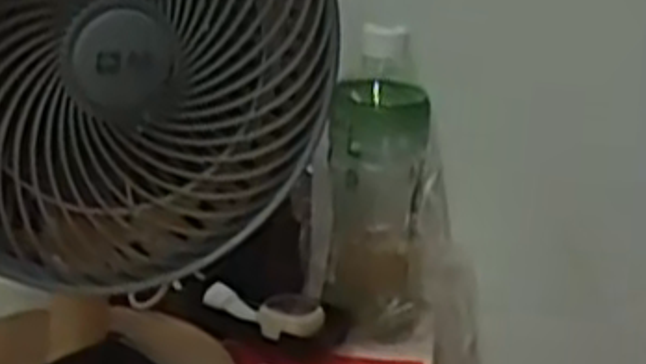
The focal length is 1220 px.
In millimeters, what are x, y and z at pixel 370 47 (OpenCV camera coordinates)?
(28, -80, 732)

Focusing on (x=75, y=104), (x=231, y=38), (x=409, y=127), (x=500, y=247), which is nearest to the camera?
(x=75, y=104)

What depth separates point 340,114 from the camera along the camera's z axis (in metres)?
0.75

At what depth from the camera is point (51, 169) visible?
553mm

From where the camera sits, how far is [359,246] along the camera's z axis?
30.15 inches

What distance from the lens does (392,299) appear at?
30.99 inches

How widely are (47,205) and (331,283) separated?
0.27m

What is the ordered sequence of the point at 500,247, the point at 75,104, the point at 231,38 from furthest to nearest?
the point at 500,247, the point at 231,38, the point at 75,104

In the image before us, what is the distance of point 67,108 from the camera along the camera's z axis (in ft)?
1.79

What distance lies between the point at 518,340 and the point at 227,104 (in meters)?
0.41

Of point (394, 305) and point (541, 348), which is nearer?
point (394, 305)

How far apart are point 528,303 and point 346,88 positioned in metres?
0.23

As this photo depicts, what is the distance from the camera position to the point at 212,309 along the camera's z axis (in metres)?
0.79

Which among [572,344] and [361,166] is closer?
[361,166]

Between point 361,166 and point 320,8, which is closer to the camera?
point 320,8

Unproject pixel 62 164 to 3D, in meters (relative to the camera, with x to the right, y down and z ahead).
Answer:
(-0.119, -0.008, 0.556)

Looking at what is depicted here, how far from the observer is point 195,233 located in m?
0.60

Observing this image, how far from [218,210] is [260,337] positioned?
179 mm

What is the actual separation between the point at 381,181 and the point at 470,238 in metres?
0.13

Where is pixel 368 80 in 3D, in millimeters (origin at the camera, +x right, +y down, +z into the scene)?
(28, -63, 762)

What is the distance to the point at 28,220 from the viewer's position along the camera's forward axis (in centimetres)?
55.4

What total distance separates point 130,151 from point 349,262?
0.788 ft

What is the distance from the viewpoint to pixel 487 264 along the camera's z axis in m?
0.87
